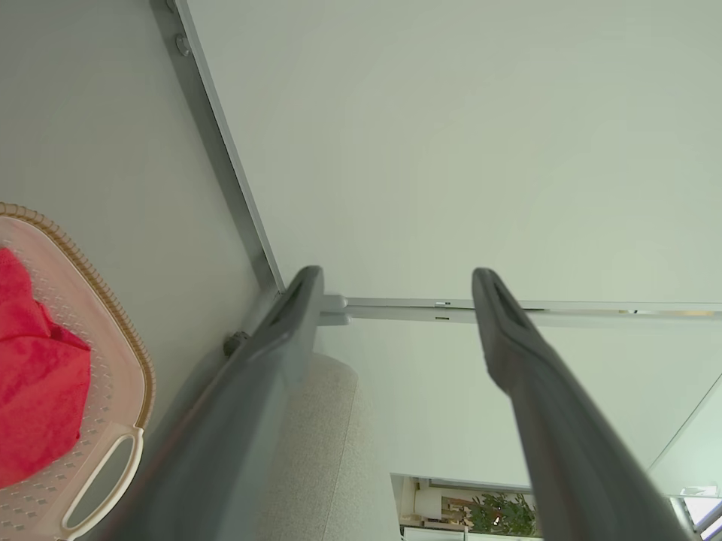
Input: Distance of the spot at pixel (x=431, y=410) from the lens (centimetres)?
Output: 121.3 centimetres.
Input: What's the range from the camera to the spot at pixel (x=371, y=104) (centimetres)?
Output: 63.0 centimetres.
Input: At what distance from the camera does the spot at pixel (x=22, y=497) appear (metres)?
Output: 0.374 metres.
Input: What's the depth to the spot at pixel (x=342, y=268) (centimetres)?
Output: 88.4 centimetres.
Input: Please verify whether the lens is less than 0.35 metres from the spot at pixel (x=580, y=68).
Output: No.
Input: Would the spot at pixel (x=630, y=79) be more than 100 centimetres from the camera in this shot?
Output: No.
